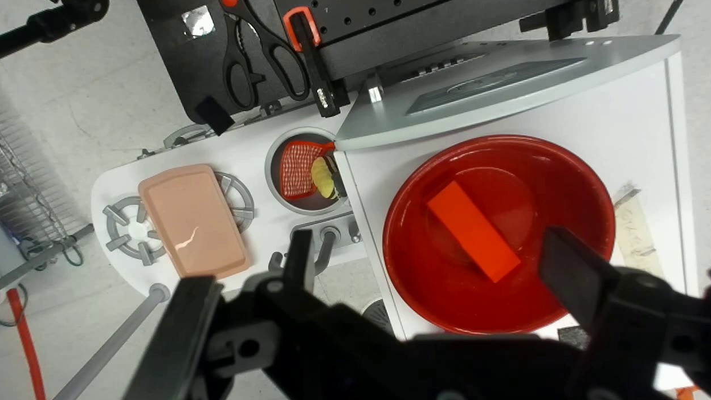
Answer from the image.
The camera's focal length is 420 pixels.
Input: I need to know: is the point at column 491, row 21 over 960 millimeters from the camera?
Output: no
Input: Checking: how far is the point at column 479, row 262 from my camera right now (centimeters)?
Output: 33.5 centimeters
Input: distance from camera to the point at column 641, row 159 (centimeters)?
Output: 32.2 centimeters
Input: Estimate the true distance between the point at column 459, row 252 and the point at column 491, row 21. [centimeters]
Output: 23.6 centimeters
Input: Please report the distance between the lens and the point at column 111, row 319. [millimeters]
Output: 1511 millimeters
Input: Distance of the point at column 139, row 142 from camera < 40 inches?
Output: no
